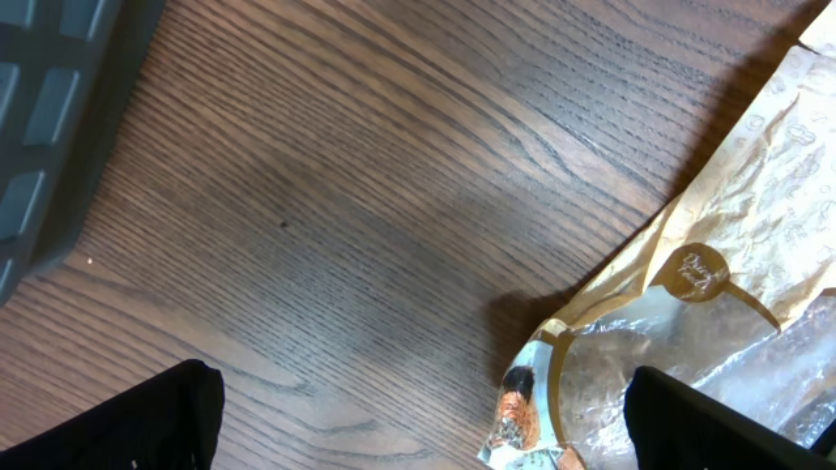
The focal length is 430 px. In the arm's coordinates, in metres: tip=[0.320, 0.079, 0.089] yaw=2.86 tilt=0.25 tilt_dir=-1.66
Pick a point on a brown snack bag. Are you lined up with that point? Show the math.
Brown snack bag: pixel (703, 307)
Where the gripper would land: (429, 265)
Gap right in the picture ≈ 0.106 m
Gap up in the picture ≈ -0.006 m
Picture right, in the arm's axes = (cos(yaw), sin(yaw)) = (cos(2.86), sin(2.86)) = (-0.961, 0.278)
Picture up, in the arm's axes = (-sin(yaw), cos(yaw)) = (-0.278, -0.961)
Move = gap right × picture right + gap up × picture up = 0.106 × (-0.961, 0.278) + (-0.006) × (-0.278, -0.961) = (-0.100, 0.035) m
New position = tip + move = (0.320, 0.079) + (-0.100, 0.035) = (0.220, 0.114) m
Distance to move = √((-0.100)² + 0.035²) = 0.106 m
Lined up (within 0.02 m)? 0.106 ≥ 0.02, so no
